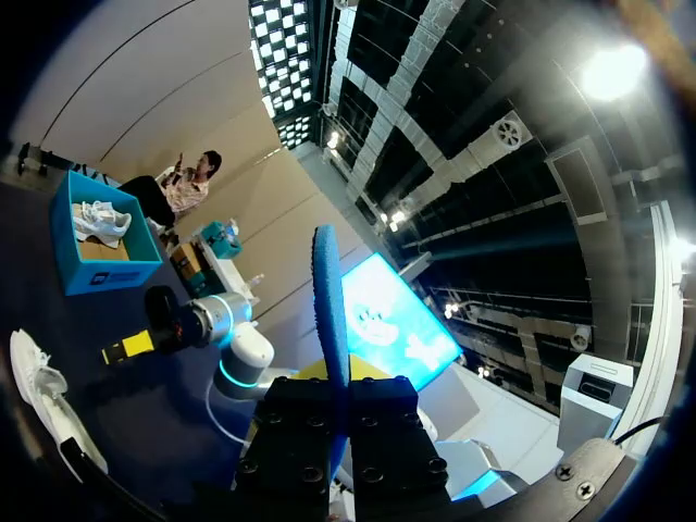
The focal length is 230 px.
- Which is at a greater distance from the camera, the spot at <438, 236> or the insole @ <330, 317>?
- The spot at <438, 236>, it's more distant.
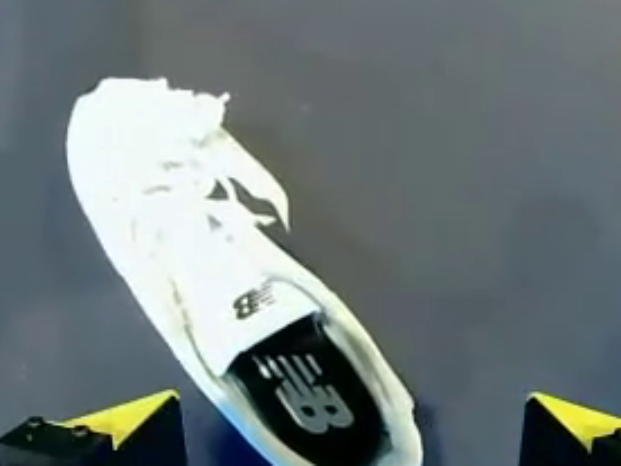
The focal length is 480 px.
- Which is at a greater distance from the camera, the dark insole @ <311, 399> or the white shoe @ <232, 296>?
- The dark insole, it's more distant.
